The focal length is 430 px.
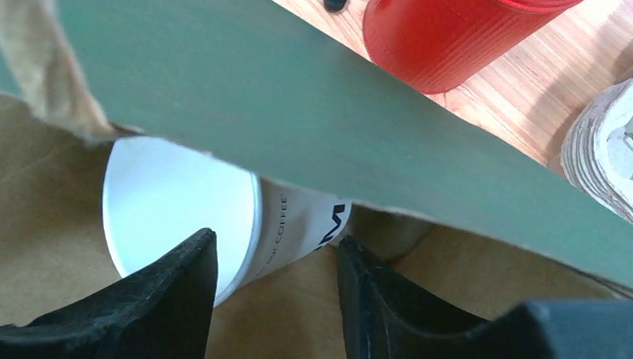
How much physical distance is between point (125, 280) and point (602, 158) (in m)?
0.317

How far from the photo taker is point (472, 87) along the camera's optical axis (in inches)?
14.67

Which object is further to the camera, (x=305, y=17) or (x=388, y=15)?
(x=305, y=17)

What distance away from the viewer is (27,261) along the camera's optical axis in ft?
0.895

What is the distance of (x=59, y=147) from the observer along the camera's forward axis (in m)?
0.290

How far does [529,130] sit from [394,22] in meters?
0.161

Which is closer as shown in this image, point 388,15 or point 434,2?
point 434,2

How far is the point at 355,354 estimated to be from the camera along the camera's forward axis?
103 millimetres

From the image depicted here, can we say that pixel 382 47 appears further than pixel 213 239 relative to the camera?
Yes

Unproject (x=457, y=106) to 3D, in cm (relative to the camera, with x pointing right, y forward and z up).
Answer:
(11.8, 36.7, 6.1)

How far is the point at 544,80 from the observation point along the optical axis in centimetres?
38.8

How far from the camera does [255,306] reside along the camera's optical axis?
0.291 meters

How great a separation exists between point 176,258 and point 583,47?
42.7 cm

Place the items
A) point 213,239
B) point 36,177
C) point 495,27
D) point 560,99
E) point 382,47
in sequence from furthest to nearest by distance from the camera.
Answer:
point 560,99 > point 382,47 > point 36,177 > point 495,27 > point 213,239

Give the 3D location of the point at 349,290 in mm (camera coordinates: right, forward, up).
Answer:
(9, 113, -29)

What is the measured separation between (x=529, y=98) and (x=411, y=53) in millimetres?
137

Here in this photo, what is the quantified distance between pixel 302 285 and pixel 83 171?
0.173m

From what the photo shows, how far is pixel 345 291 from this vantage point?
0.120m

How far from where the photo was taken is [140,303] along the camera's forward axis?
0.081 meters

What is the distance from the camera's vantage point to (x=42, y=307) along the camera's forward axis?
0.879ft

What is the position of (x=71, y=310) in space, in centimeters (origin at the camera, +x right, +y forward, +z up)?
(-4.6, 7.7, -2.5)

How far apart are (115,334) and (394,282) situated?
0.193ft

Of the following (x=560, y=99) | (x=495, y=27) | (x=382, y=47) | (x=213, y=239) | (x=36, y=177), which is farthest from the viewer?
(x=560, y=99)
